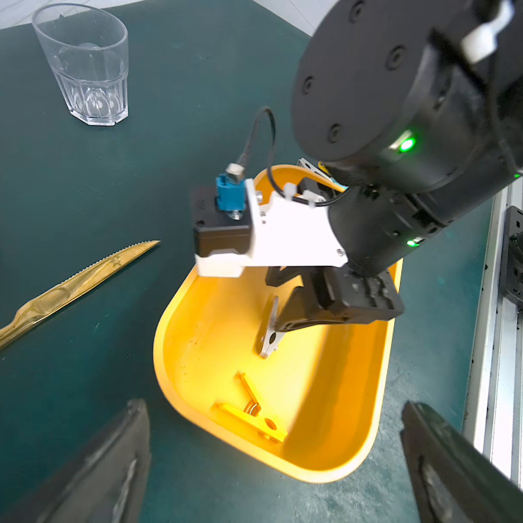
What is the Euclidean distance from the gripper fingertips to the yellow clothespin at (256, 415)? Reply in plain English.
0.157 metres in a straight line.
What is the Euclidean distance from the gripper fingertips to the gold knife? Reply in plain English.
0.234 metres in a straight line.
